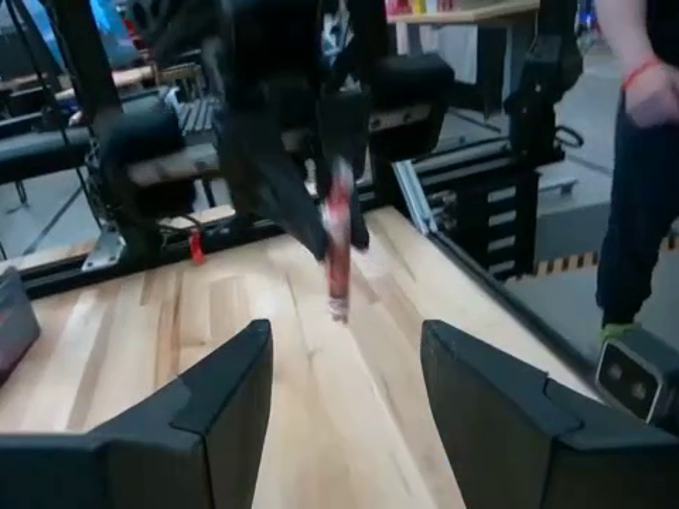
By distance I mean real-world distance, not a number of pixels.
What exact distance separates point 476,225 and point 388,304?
12.45 inches

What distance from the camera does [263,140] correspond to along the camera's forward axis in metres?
0.214

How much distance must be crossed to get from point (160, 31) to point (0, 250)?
3.382 ft

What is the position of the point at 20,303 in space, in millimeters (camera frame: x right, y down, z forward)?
(-358, 55, 485)

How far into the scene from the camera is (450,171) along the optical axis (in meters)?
0.705

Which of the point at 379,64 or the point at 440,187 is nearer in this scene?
the point at 379,64

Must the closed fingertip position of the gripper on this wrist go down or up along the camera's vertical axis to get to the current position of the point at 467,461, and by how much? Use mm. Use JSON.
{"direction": "down", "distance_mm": 17}

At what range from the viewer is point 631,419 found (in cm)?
6.4

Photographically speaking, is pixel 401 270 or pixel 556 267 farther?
pixel 556 267

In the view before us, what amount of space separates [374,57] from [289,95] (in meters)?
0.387

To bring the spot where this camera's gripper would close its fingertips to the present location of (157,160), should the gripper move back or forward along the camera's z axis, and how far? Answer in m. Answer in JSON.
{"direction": "forward", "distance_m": 0.118}

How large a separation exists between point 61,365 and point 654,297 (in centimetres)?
187.3

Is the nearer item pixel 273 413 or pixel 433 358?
pixel 433 358

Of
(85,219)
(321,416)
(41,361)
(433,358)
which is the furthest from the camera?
(85,219)

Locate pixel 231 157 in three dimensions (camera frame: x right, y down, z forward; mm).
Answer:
(-53, -47, 220)

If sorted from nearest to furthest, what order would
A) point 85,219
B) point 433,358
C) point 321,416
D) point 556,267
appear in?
point 433,358, point 321,416, point 556,267, point 85,219

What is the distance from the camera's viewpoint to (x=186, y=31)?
0.964 feet

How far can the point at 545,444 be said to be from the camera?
0.202 ft

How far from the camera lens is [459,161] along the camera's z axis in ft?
2.412

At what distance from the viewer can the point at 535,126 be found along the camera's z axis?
2.292 feet

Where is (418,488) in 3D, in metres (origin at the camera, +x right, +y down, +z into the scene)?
(0.049, 0.147, 0.289)

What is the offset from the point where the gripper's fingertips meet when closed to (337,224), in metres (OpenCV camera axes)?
(-0.003, -0.033, 0.088)

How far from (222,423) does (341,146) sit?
18.0 cm

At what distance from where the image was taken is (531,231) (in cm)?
75.2

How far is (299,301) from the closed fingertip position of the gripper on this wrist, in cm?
38.9

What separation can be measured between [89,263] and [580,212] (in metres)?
2.353

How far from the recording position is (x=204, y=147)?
0.236m
